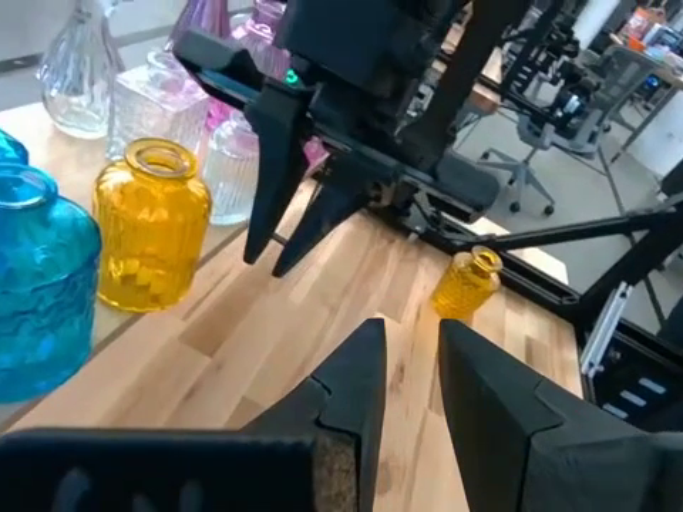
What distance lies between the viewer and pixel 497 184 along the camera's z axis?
0.222 m

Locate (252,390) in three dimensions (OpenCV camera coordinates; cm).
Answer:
(-8.3, 12.8, 44.4)

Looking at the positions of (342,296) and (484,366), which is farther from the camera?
(342,296)

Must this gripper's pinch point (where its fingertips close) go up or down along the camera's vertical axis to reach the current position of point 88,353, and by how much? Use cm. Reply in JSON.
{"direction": "down", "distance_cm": 3.4}

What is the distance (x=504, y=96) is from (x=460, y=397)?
187.8cm

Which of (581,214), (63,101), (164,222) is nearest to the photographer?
(164,222)

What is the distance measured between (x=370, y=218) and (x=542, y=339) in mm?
325

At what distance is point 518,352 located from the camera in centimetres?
63.8

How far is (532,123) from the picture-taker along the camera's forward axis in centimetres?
270.7

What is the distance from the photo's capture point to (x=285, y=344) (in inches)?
19.58

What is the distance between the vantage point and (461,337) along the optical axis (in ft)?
0.296

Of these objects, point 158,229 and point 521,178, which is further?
point 521,178

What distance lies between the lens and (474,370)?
76mm

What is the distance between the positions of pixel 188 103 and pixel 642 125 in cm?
594.3

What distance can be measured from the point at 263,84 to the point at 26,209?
0.393ft

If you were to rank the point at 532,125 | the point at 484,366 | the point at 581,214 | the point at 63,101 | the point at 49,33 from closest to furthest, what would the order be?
1. the point at 484,366
2. the point at 63,101
3. the point at 49,33
4. the point at 532,125
5. the point at 581,214

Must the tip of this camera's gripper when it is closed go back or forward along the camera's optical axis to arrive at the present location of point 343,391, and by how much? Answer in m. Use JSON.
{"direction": "back", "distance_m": 0.039}

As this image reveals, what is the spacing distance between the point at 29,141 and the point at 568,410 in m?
0.409

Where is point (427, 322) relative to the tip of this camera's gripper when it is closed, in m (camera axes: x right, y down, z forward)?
(0.098, 0.069, 0.502)

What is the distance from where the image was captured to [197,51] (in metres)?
0.236

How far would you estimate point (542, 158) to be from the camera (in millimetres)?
4054

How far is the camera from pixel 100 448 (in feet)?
0.116

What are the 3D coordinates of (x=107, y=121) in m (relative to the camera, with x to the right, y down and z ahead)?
(-0.179, -0.103, 0.367)

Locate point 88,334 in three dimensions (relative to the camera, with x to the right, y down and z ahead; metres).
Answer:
(-0.132, 0.042, 0.251)

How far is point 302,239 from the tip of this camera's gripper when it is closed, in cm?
14.2

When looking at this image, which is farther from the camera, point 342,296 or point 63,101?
point 342,296

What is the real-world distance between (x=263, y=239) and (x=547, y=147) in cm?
314.1
